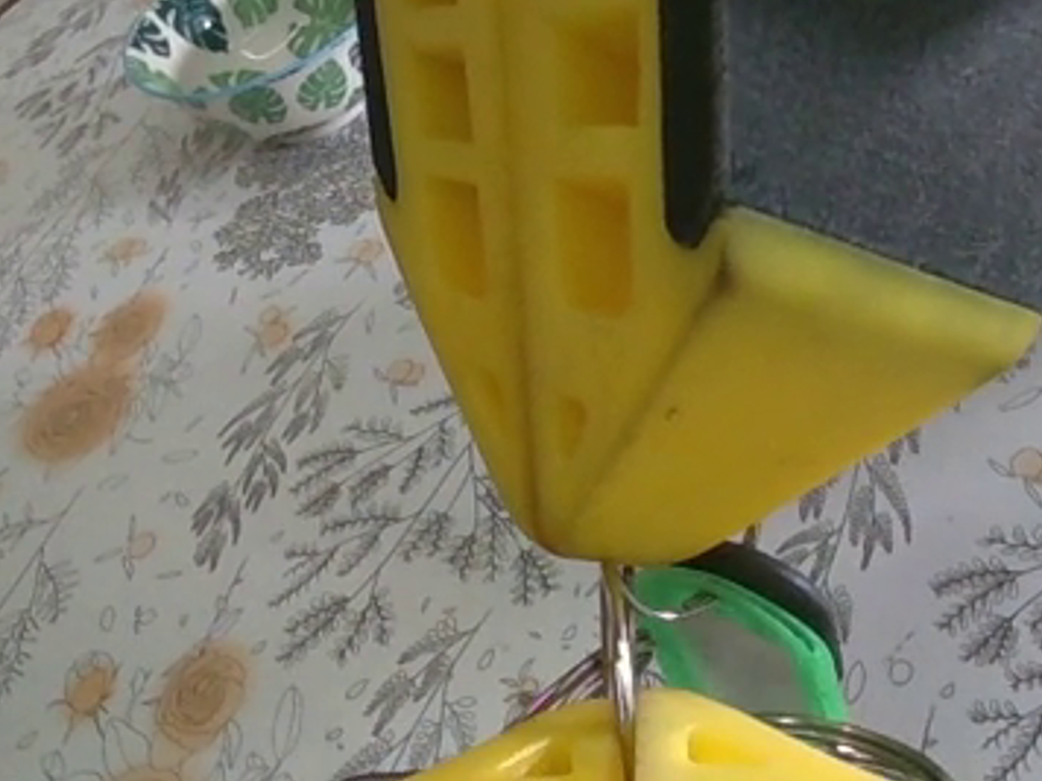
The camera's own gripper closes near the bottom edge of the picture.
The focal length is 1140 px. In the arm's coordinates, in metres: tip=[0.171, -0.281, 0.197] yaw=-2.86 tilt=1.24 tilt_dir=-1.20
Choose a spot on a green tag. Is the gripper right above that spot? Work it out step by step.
Green tag: at (715, 630)
Spot straight below the gripper: below the picture
Error right in the picture ≈ 0.007 m
Error up in the picture ≈ 0.016 m
Picture right, in the arm's axes = (cos(yaw), sin(yaw)) = (cos(-2.86), sin(-2.86)) = (-0.961, -0.278)
Picture up, in the arm's axes = (-sin(yaw), cos(yaw)) = (0.278, -0.961)
Move = error right × picture right + error up × picture up = 0.007 × (-0.961, -0.278) + 0.016 × (0.278, -0.961) = (-0.002, -0.017) m
Target = tip + move = (0.171, -0.281) + (-0.002, -0.017) = (0.169, -0.298) m
Length of the move = √((-0.002)² + (-0.017)²) = 0.017 m
Lined up (within 0.02 m)? 0.017 < 0.02, so yes
